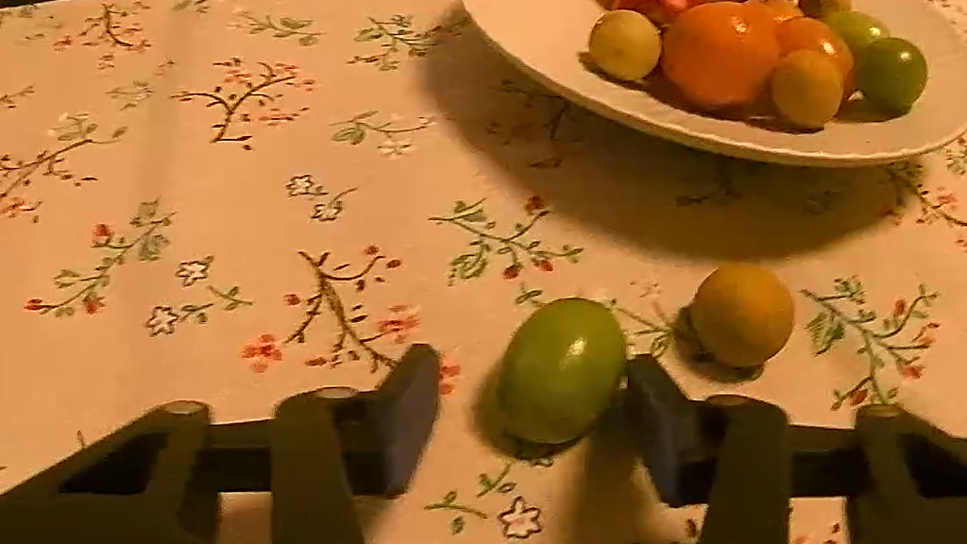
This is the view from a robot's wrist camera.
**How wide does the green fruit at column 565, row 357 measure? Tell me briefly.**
About 2.6 centimeters, judging by the image.

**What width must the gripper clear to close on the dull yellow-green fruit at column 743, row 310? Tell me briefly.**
Around 2.6 centimeters, I'd say.

